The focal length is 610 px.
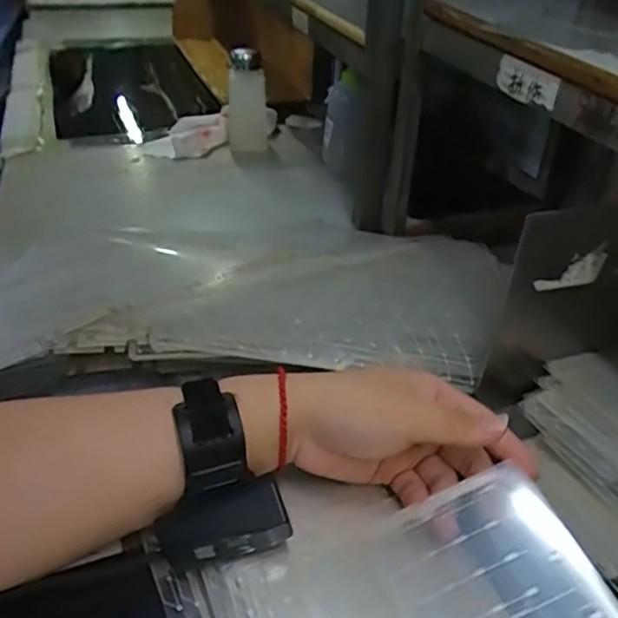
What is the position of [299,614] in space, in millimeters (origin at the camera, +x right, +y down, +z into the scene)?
(-5, 158, 317)

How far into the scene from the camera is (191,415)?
355mm

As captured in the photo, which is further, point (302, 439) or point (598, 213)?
point (598, 213)

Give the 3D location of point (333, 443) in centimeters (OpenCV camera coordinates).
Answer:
(1.5, 7.9, 35.9)

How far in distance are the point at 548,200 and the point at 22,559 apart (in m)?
0.689

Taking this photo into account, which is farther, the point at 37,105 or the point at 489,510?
the point at 37,105

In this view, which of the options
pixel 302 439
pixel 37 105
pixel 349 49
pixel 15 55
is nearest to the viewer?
pixel 302 439

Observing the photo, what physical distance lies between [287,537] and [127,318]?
0.194 meters

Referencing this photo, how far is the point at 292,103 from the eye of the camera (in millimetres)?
1108

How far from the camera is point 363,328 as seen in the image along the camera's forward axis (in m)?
0.464

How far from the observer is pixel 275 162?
941 mm

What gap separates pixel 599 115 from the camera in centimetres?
35.6

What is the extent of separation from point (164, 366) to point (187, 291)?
66 mm

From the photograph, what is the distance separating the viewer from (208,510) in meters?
0.337

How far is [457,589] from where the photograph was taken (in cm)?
31.5

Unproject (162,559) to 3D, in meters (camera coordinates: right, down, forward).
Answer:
(-0.081, 0.138, 0.338)

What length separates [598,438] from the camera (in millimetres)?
407

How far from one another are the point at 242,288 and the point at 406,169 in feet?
0.719

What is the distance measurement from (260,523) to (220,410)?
0.219ft

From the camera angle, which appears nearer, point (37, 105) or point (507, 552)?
point (507, 552)

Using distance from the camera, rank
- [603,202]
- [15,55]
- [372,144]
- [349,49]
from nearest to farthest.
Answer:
[372,144] → [603,202] → [349,49] → [15,55]

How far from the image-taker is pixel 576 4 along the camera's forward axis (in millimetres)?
690

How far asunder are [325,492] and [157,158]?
59.7 cm
